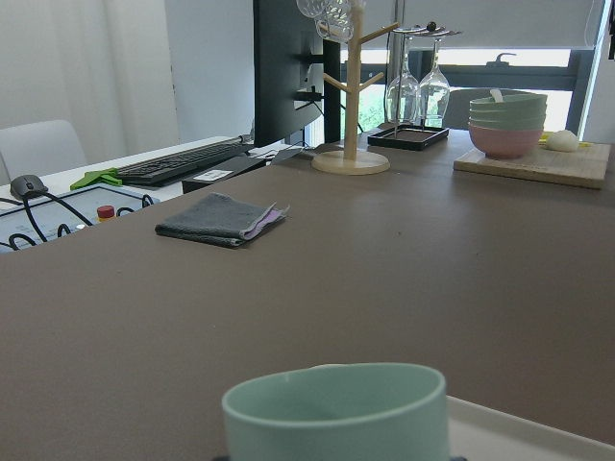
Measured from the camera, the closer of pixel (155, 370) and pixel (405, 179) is pixel (155, 370).
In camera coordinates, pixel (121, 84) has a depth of 227 cm.
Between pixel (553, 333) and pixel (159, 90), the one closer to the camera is pixel (553, 333).
